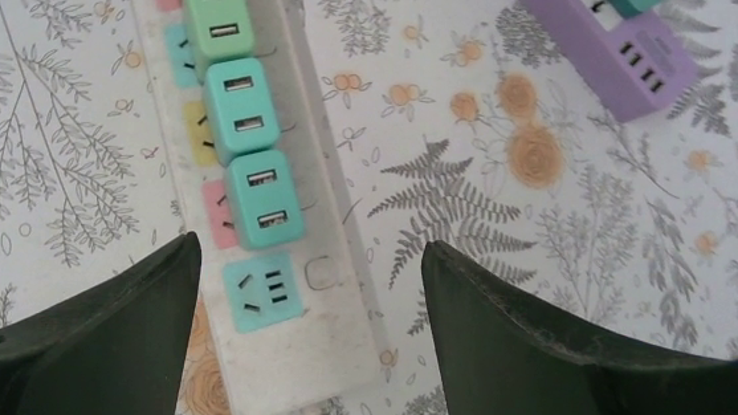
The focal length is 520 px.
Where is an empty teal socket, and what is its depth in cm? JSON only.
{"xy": [261, 292], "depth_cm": 25.8}
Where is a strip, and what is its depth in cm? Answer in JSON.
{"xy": [334, 330], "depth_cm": 26.3}
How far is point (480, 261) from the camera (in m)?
0.32
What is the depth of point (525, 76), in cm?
34.5
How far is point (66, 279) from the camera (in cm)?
26.8
